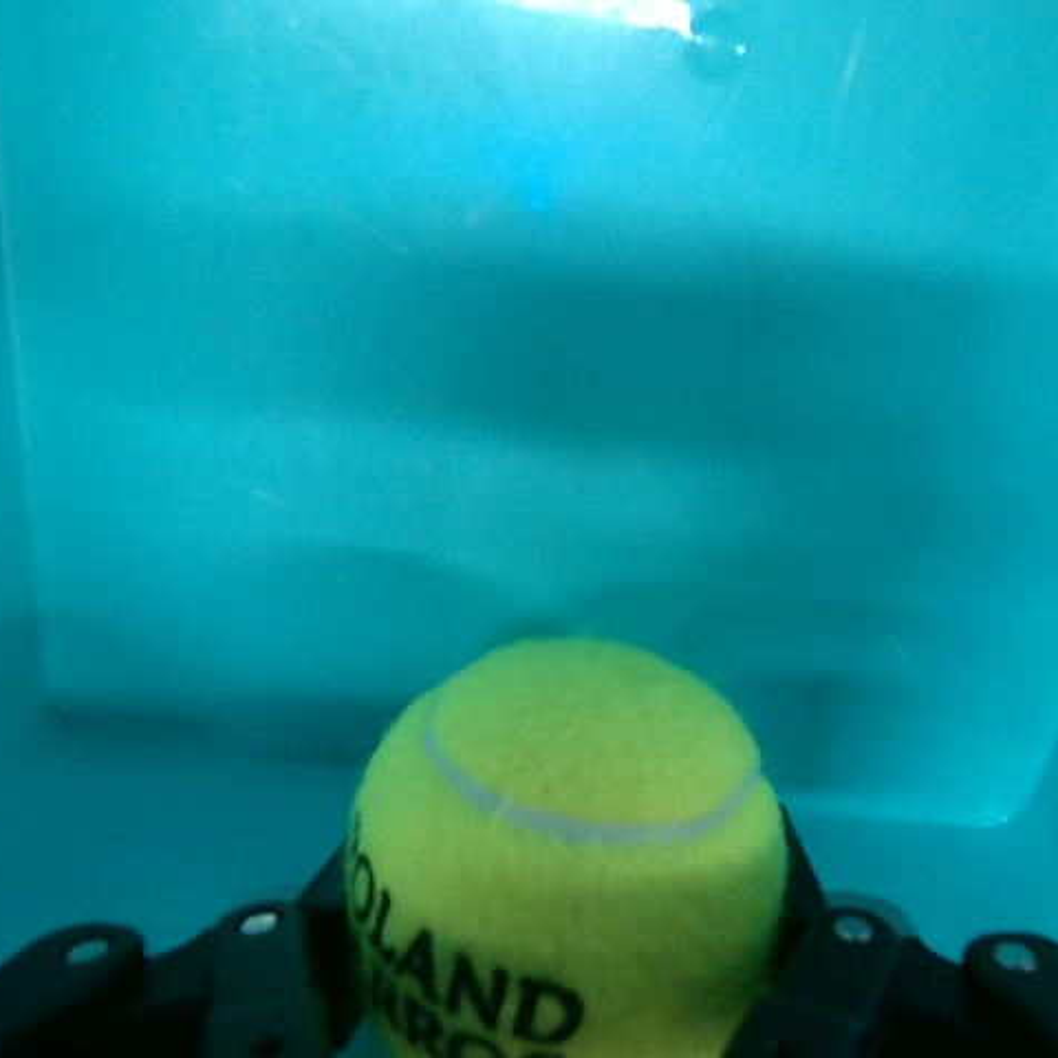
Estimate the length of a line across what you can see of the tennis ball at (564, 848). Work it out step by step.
Physical size ≈ 6.1 cm
Edges: (347, 848), (785, 848)
Size in pixels = 785 - 347 = 438 px
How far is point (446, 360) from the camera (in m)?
0.150
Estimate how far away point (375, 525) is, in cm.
16.2
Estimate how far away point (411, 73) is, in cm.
13.2
